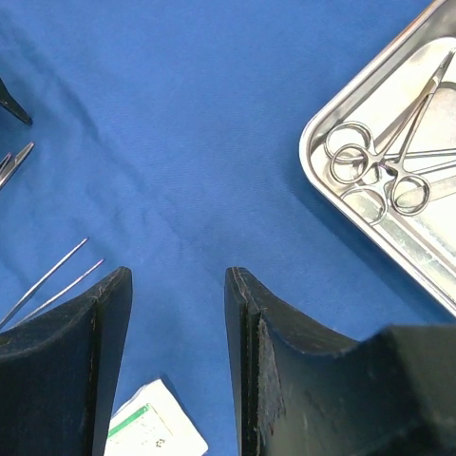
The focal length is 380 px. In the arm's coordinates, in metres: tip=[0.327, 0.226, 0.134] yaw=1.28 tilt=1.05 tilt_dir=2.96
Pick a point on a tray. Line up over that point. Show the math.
Tray: pixel (446, 246)
Where the gripper would land: (210, 280)
Gap right in the picture ≈ 0.152 m
Gap up in the picture ≈ 0.020 m
Picture right, in the arm's axes = (cos(yaw), sin(yaw)) = (cos(1.28), sin(1.28)) = (0.287, 0.958)
Picture up, in the arm's axes = (-sin(yaw), cos(yaw)) = (-0.958, 0.287)
Move = gap right × picture right + gap up × picture up = 0.152 × (0.287, 0.958) + 0.020 × (-0.958, 0.287) = (0.024, 0.151) m
New position = tip + move = (0.327, 0.226) + (0.024, 0.151) = (0.351, 0.377) m
Length of the move = √(0.024² + 0.151²) = 0.153 m
Lined up already (within 0.02 m)? 0.153 ≥ 0.02, so no
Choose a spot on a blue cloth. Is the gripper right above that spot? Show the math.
Blue cloth: pixel (172, 108)
Where the gripper would land: (210, 280)
Gap right in the picture ≈ -0.027 m
Gap up in the picture ≈ 0.125 m
Picture right, in the arm's axes = (cos(yaw), sin(yaw)) = (cos(1.28), sin(1.28)) = (0.287, 0.958)
Picture up, in the arm's axes = (-sin(yaw), cos(yaw)) = (-0.958, 0.287)
Move = gap right × picture right + gap up × picture up = -0.027 × (0.287, 0.958) + 0.125 × (-0.958, 0.287) = (-0.127, 0.010) m
New position = tip + move = (0.327, 0.226) + (-0.127, 0.010) = (0.200, 0.236) m
Length of the move = √((-0.127)² + 0.010²) = 0.127 m
Lined up (within 0.02 m)? 0.127 ≥ 0.02, so no
